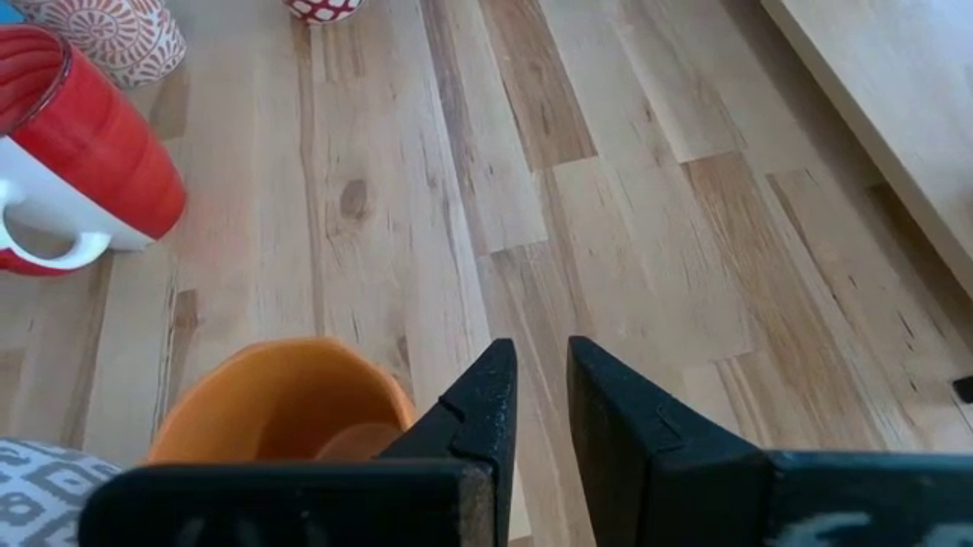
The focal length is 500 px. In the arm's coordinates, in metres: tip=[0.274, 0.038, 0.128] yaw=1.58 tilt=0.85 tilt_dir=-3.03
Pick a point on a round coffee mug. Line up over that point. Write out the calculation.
Round coffee mug: at (295, 403)
Going straight down, the gripper lands at: (554, 450)
Gap right in the picture: about -0.103 m
Gap up in the picture: about 0.013 m
Picture right, in the arm's axes = (cos(yaw), sin(yaw)) = (cos(1.58), sin(1.58)) = (-0.009, 1.000)
Picture up, in the arm's axes = (-sin(yaw), cos(yaw)) = (-1.000, -0.009)
Move = gap right * picture right + gap up * picture up = -0.103 * (-0.009, 1.000) + 0.013 * (-1.000, -0.009) = (-0.012, -0.103) m
New position = tip + move = (0.274, 0.038) + (-0.012, -0.103) = (0.262, -0.065) m
Length of the move = sqrt((-0.012)^2 + (-0.103)^2) = 0.104 m
Lined up already (within 0.02 m)? 0.104 >= 0.02, so no
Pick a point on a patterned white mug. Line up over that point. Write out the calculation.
Patterned white mug: at (123, 31)
Going straight down, the gripper lands at: (554, 450)
Gap right in the picture: about -0.278 m
Gap up in the picture: about 0.270 m
Picture right, in the arm's axes = (cos(yaw), sin(yaw)) = (cos(1.58), sin(1.58)) = (-0.009, 1.000)
Picture up, in the arm's axes = (-sin(yaw), cos(yaw)) = (-1.000, -0.009)
Move = gap right * picture right + gap up * picture up = -0.278 * (-0.009, 1.000) + 0.270 * (-1.000, -0.009) = (-0.267, -0.280) m
New position = tip + move = (0.274, 0.038) + (-0.267, -0.280) = (0.007, -0.242) m
Length of the move = sqrt((-0.267)^2 + (-0.280)^2) = 0.387 m
Lined up already (within 0.02 m)? 0.387 >= 0.02, so no
